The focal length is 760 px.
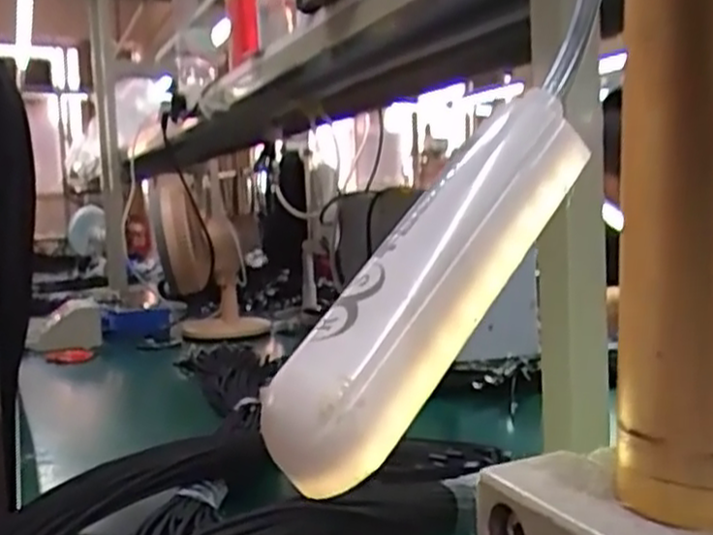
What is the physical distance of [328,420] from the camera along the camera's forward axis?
11.0cm

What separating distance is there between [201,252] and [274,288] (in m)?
0.564

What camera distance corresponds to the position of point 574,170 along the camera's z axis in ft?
0.459

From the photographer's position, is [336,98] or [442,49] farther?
[336,98]

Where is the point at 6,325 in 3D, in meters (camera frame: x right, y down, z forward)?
(-0.466, 0.077, 1.010)

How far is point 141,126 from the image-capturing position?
2.388 metres

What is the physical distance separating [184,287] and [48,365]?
28.7cm

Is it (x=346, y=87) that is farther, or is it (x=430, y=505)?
(x=346, y=87)

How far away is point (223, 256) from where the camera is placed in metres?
1.577

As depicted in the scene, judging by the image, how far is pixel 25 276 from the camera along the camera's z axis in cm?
103.3

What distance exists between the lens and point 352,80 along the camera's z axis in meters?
1.270

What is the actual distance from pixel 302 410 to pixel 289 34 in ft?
3.159

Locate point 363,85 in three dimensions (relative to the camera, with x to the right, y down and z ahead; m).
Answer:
(0.011, -0.285, 1.191)

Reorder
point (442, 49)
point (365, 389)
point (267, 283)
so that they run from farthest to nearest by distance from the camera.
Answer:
point (267, 283) > point (442, 49) > point (365, 389)

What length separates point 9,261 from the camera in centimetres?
100.7

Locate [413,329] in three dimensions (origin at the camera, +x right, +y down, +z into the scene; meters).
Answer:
(0.009, 0.010, 0.119)

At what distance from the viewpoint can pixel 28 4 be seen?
8.228 ft

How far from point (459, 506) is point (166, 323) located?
3.809 ft

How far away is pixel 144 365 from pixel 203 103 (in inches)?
20.85

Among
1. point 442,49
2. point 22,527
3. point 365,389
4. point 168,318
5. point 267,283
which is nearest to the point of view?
point 365,389

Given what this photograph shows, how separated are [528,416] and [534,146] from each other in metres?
0.812

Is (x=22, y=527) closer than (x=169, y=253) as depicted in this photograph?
Yes

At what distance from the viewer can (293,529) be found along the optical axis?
0.430m
